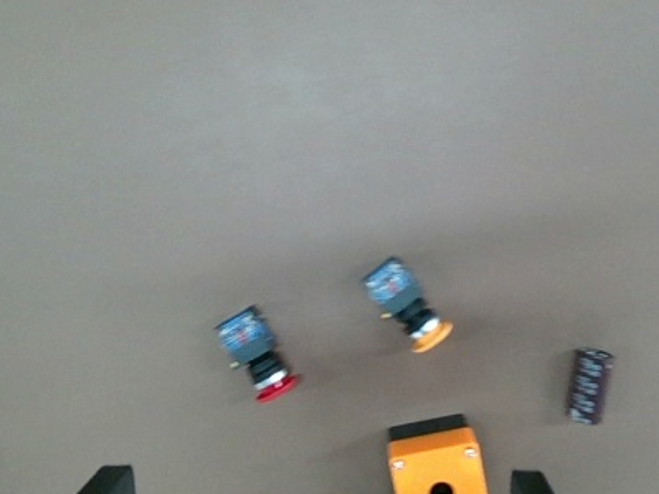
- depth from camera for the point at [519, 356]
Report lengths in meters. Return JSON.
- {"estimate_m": 0.561}
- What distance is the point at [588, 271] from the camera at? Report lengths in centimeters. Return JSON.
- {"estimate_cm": 54.7}
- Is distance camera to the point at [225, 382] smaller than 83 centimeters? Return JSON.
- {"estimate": true}
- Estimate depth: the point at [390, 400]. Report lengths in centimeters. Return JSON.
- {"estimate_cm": 57.3}
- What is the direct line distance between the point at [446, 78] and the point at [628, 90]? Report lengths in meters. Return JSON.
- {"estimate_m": 0.155}
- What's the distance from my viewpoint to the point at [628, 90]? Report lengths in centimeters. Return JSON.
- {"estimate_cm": 52.4}
